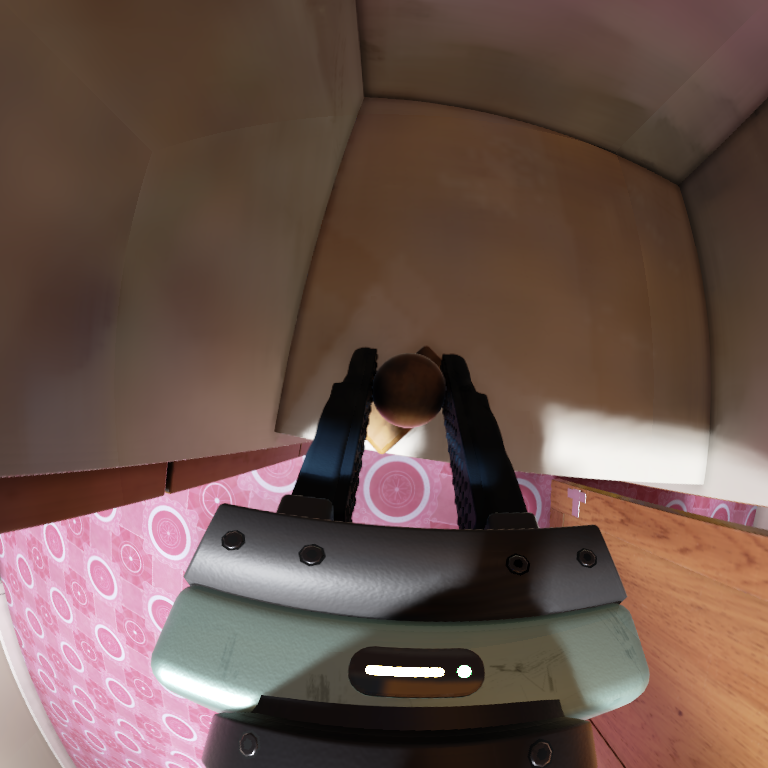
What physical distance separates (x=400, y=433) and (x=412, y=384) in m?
0.06

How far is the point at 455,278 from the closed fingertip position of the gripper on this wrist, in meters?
0.12

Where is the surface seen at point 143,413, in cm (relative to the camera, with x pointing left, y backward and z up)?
(8.2, -9.7, -1.0)

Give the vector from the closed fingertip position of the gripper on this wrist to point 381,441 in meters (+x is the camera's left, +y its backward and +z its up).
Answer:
(0.013, -0.018, -0.040)

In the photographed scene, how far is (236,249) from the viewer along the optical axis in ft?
0.46

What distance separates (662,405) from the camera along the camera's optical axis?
0.768 ft

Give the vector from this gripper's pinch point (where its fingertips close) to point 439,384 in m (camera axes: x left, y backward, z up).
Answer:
(-0.010, 0.033, -0.009)

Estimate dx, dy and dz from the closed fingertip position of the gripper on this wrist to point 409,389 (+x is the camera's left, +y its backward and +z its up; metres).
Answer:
(0.002, 0.039, -0.011)

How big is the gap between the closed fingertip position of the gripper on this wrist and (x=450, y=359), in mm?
22

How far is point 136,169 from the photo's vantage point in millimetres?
67

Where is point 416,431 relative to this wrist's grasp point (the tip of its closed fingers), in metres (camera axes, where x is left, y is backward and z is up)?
(-0.011, -0.070, -0.042)

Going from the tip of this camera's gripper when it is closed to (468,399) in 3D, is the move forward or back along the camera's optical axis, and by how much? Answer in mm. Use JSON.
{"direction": "back", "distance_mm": 44}

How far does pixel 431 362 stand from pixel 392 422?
29 millimetres

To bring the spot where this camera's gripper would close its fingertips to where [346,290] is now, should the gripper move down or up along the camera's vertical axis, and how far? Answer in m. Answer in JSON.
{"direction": "up", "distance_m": 0.062}

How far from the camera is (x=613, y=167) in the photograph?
0.877ft

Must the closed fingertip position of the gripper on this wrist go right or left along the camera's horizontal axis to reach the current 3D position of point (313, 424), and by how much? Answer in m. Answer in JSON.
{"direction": "left", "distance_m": 0.062}

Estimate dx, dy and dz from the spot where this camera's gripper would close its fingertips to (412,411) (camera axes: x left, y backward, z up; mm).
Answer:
(1, 36, -19)

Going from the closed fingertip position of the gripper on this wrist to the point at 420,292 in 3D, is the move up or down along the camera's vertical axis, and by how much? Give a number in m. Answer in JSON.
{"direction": "up", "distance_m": 0.060}

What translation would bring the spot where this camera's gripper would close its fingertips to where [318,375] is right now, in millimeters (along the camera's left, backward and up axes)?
(59, -76, -3)
